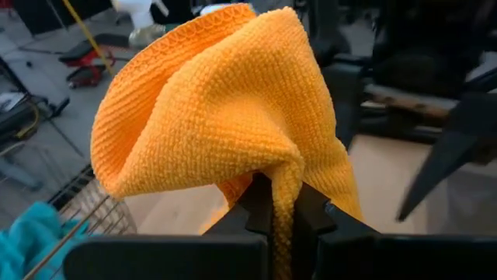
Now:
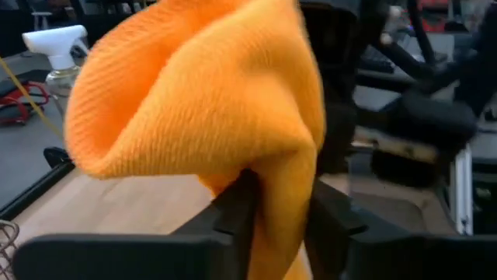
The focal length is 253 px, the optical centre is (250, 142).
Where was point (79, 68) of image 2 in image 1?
[157, 26]
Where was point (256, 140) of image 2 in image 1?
moved
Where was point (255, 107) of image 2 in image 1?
moved
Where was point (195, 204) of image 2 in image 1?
hidden
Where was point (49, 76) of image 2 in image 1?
[131, 35]
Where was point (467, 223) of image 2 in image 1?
out of view
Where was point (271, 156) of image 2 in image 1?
moved
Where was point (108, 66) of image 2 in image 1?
moved
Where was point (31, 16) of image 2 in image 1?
out of view
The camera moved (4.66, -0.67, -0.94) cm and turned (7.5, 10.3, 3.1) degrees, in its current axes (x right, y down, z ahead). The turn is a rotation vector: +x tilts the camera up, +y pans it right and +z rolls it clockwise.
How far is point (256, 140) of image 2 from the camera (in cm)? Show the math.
In image 1: it moved, so can't triangulate
Depth ≈ 8.0 cm
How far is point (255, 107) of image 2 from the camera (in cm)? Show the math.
In image 1: it moved, so can't triangulate
Depth ≈ 8.0 cm
